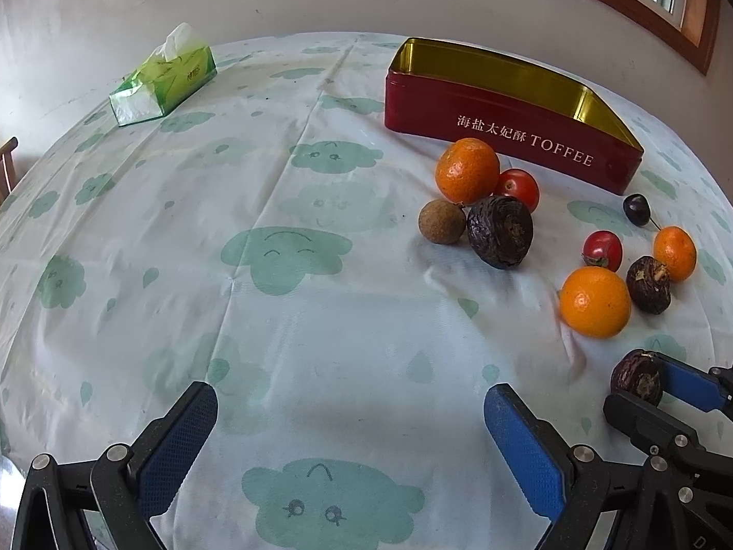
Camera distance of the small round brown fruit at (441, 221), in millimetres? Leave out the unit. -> 151
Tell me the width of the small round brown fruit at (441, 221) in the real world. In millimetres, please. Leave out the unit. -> 24
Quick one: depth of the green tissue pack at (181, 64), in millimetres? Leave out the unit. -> 286
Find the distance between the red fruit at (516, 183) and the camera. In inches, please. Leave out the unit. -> 6
